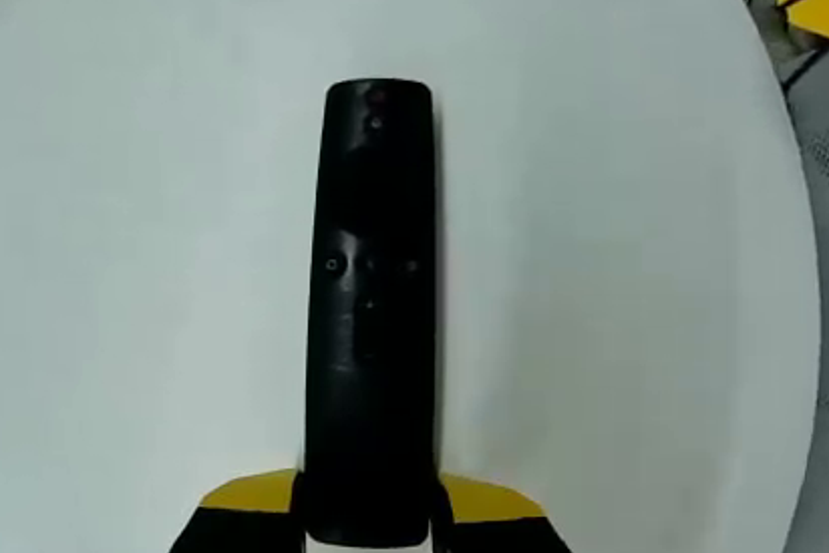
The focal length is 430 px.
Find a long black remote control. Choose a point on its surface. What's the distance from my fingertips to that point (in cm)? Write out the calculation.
Where the fingertips would meet: pixel (369, 423), depth ≈ 12.4 cm
Long black remote control: pixel (371, 316), depth ≈ 11.5 cm
Forward = object depth - fingertip depth = 11.5 - 12.4 = -0.9 cm
Right of the fingertips ≈ 0.1 cm
Down from the fingertips ≈ -3.5 cm
Total distance = √(forward² + right² + down²) = √((-0.9)² + 0.1² + (-3.5)²) = 3.6 cm
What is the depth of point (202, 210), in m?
0.146
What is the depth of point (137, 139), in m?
0.155
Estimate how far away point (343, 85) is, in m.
0.131
